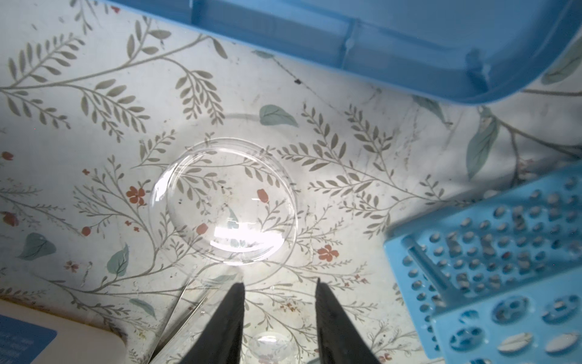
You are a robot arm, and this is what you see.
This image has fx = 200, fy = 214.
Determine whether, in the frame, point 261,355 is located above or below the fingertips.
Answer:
Below.
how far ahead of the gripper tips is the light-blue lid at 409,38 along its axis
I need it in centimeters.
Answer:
About 5.7 cm.
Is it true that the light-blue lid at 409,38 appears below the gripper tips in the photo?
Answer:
No.
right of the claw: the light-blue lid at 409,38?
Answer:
Yes.
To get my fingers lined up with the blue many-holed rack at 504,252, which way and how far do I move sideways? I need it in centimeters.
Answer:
15.0 cm to the right.
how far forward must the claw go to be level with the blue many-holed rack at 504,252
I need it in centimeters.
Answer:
About 3.7 cm.
